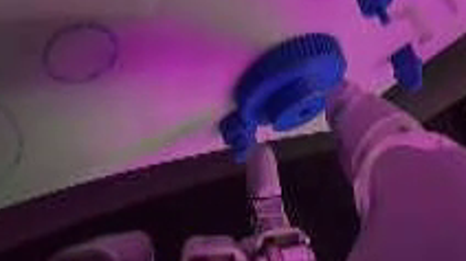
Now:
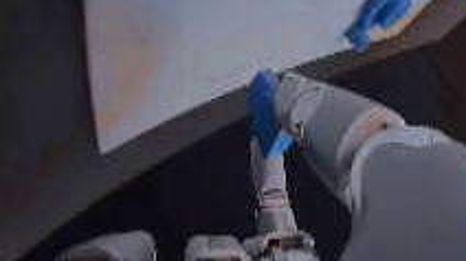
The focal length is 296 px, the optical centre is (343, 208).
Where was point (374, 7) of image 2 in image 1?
[253, 97]
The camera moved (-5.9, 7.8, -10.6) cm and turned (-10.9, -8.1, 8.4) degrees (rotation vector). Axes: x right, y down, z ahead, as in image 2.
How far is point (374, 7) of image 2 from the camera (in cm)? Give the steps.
Same point in image 1: (253, 97)
Lens distortion: too large to triangulate
Estimated depth ≈ 23.5 cm
